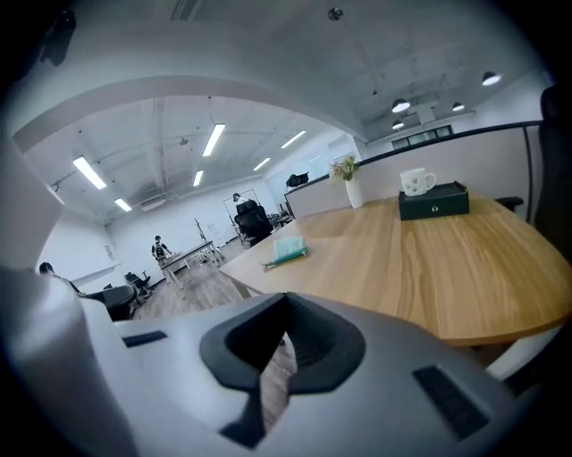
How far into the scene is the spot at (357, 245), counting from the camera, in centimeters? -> About 39.5 cm.
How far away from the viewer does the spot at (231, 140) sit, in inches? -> Roughly 154.0 in.
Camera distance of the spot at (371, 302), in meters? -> Roughly 0.203 m.
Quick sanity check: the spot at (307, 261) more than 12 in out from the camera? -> yes
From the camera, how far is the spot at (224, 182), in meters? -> Roughly 5.843 m from the viewpoint.
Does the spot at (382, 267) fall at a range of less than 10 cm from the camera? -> no
